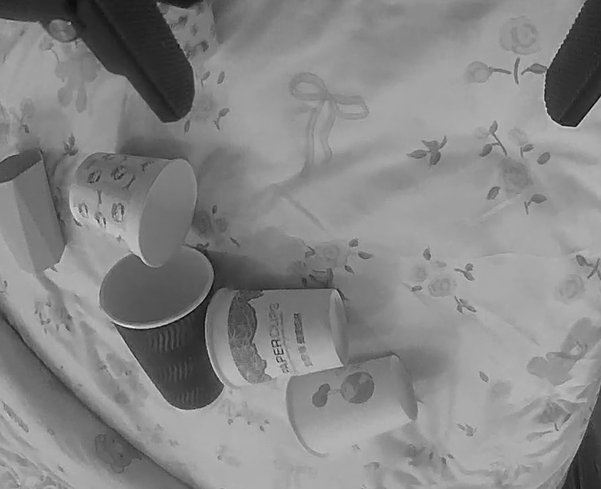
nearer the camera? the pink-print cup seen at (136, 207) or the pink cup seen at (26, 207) the pink-print cup
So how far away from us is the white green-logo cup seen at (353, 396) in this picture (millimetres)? 279 millimetres
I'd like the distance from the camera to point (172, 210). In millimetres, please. 272 millimetres
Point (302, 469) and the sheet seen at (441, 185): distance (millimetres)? 356 millimetres
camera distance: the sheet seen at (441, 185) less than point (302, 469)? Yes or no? yes
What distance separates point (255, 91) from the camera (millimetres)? 243 millimetres
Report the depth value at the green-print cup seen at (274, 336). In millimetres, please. 260 millimetres
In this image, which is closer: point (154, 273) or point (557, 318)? point (557, 318)
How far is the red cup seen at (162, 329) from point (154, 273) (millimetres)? 52 millimetres
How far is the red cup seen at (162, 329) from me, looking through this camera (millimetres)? 261 millimetres
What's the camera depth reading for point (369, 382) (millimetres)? 280 millimetres
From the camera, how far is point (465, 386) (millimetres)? 295 millimetres
